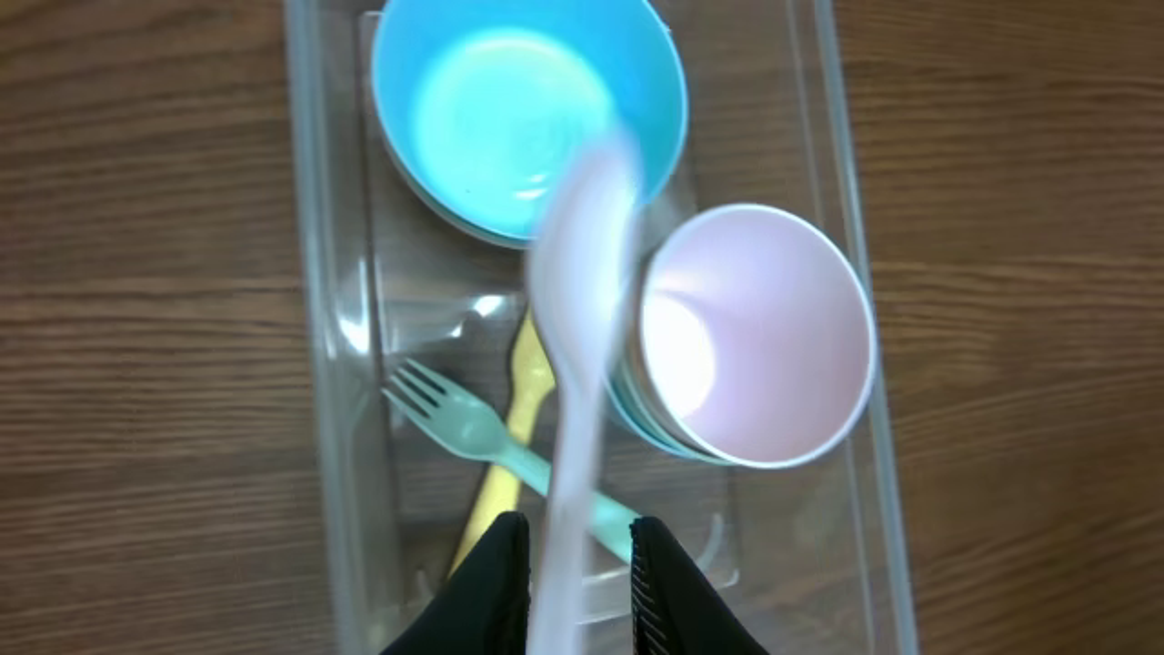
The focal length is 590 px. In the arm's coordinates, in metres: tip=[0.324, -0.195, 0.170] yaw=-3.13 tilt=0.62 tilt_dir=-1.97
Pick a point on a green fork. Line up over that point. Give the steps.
Green fork: pixel (446, 417)
Going straight down, the gripper lands at: (473, 445)
Error right in the picture ≈ -0.012 m
Error up in the picture ≈ 0.012 m
Picture right, in the arm's axes = (cos(yaw), sin(yaw)) = (cos(-3.13), sin(-3.13)) = (-1.000, -0.012)
Picture up, in the arm's axes = (-sin(yaw), cos(yaw)) = (0.012, -1.000)
Move = error right · picture right + error up · picture up = -0.012 · (-1.000, -0.012) + 0.012 · (0.012, -1.000) = (0.012, -0.012) m
New position = tip + move = (0.324, -0.195) + (0.012, -0.012) = (0.336, -0.207) m
Distance to move = √(0.012² + (-0.012)²) = 0.017 m
Lined up to begin with (within 0.02 m)? 0.017 < 0.02, so yes
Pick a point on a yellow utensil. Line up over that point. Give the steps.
Yellow utensil: pixel (524, 372)
Going straight down, the gripper lands at: (473, 445)
Error right in the picture ≈ 0.022 m
Error up in the picture ≈ 0.033 m
Picture right, in the arm's axes = (cos(yaw), sin(yaw)) = (cos(-3.13), sin(-3.13)) = (-1.000, -0.012)
Picture up, in the arm's axes = (-sin(yaw), cos(yaw)) = (0.012, -1.000)
Move = error right · picture right + error up · picture up = 0.022 · (-1.000, -0.012) + 0.033 · (0.012, -1.000) = (-0.022, -0.033) m
New position = tip + move = (0.324, -0.195) + (-0.022, -0.033) = (0.302, -0.228) m
Distance to move = √((-0.022)² + (-0.033)²) = 0.040 m
Lined up to begin with (within 0.02 m)? 0.040 ≥ 0.02, so no
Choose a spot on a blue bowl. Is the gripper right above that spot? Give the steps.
Blue bowl: pixel (491, 126)
Going straight down, the gripper lands at: (473, 445)
Error right in the picture ≈ 0.003 m
Error up in the picture ≈ 0.139 m
Picture right, in the arm's axes = (cos(yaw), sin(yaw)) = (cos(-3.13), sin(-3.13)) = (-1.000, -0.012)
Picture up, in the arm's axes = (-sin(yaw), cos(yaw)) = (0.012, -1.000)
Move = error right · picture right + error up · picture up = 0.003 · (-1.000, -0.012) + 0.139 · (0.012, -1.000) = (-0.001, -0.139) m
New position = tip + move = (0.324, -0.195) + (-0.001, -0.139) = (0.323, -0.334) m
Distance to move = √((-0.001)² + (-0.139)²) = 0.139 m
Lined up (within 0.02 m)? 0.139 ≥ 0.02, so no
